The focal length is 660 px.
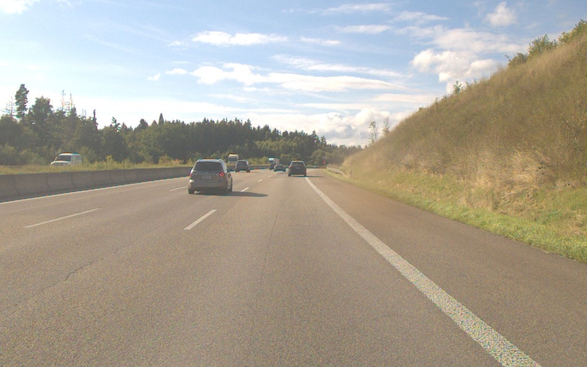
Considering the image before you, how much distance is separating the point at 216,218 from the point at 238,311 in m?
10.9

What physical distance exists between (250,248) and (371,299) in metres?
4.52

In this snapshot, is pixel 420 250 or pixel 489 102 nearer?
pixel 420 250

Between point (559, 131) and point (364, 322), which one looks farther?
point (559, 131)

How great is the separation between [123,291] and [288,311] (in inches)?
85.9

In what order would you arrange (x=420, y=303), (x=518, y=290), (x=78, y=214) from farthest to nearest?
(x=78, y=214) > (x=518, y=290) > (x=420, y=303)

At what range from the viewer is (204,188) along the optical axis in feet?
91.5

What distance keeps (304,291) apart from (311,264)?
2048 millimetres

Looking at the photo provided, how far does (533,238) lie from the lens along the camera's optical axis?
1290 cm

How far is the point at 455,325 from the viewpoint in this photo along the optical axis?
249 inches

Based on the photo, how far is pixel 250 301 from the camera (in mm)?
7330

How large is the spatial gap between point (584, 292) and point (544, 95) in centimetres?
2819

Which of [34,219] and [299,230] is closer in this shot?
[299,230]

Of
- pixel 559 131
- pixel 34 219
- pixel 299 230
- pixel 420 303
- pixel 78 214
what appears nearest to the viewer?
pixel 420 303

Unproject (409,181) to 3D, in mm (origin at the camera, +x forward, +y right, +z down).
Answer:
(41267, 7269, -151)

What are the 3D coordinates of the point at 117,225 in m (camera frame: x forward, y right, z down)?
(15.24, -4.06, 0.93)

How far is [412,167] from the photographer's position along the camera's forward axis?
44.8 metres

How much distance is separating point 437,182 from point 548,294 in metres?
26.9

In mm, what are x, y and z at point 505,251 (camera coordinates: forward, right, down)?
(11802, 3788, 1147)

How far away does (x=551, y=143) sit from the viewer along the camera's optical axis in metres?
21.6

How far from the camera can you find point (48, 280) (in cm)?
842

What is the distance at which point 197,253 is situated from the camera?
10.9 m

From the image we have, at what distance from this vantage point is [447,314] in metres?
6.74
